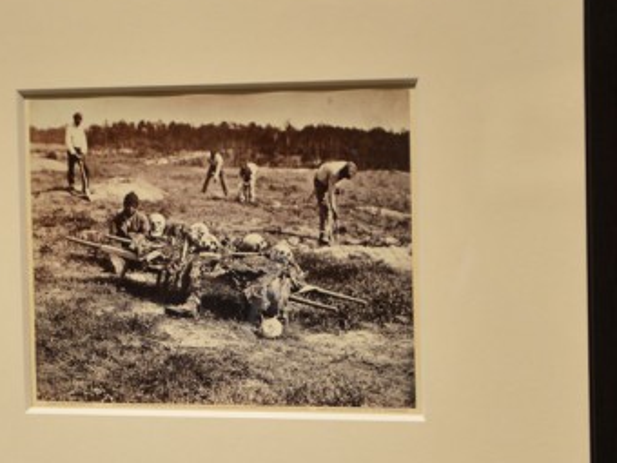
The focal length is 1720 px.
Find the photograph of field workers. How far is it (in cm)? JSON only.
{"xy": [222, 247], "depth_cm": 100.3}
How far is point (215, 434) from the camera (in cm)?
100.8
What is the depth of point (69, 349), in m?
1.026
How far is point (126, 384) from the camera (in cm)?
101.9
